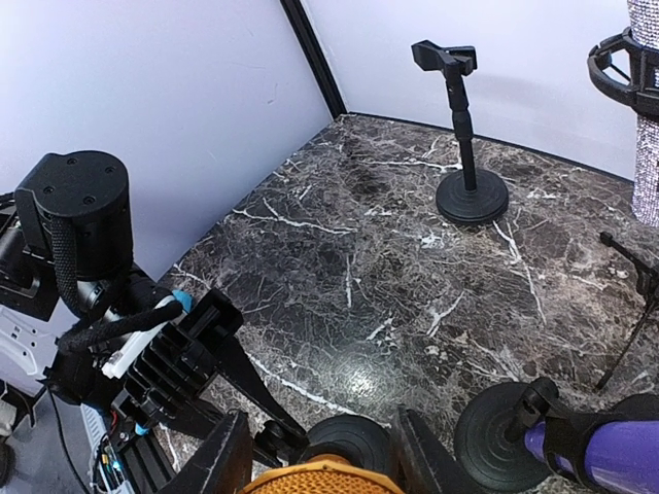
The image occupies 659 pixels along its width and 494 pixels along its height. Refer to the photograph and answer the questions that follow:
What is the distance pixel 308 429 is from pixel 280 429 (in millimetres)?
176

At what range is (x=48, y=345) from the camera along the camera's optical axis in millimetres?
366

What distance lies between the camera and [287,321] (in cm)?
46.6

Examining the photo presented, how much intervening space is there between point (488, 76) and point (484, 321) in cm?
39.3

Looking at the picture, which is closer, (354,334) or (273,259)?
(354,334)

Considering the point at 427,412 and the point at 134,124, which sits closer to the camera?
the point at 427,412

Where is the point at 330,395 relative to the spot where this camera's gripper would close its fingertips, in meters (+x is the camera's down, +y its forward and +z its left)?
(0.115, 0.282, -0.011)

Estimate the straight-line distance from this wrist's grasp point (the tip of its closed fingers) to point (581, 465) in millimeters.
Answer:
136

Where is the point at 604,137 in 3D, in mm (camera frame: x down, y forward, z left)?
(-166, 393, -428)

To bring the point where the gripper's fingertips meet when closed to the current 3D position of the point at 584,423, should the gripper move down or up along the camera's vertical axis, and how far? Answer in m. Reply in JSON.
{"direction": "down", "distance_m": 0.034}

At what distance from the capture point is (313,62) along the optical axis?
0.740 meters

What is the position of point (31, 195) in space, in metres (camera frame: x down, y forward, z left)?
(-0.029, 0.149, 0.160)

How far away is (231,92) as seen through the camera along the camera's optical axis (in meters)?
0.656

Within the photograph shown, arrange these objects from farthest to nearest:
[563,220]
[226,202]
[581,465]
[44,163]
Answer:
1. [226,202]
2. [563,220]
3. [44,163]
4. [581,465]

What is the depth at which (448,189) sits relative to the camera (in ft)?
1.605

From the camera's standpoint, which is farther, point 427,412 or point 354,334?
point 354,334

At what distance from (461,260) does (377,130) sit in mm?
382

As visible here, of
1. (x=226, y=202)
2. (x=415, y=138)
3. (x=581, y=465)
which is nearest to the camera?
(x=581, y=465)

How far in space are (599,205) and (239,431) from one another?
52.2 centimetres

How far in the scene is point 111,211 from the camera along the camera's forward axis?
16.6cm

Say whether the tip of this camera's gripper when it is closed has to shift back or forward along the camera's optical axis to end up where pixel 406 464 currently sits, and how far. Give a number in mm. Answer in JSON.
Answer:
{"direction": "back", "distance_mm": 29}

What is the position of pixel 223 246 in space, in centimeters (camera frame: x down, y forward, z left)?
(-0.3, 62.9, 17.6)

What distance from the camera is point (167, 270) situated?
698 mm

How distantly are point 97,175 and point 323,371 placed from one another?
32.2cm

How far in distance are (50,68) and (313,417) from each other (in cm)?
65.3

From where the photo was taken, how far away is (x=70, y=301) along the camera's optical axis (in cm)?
16.9

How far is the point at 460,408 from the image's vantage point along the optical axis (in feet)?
1.024
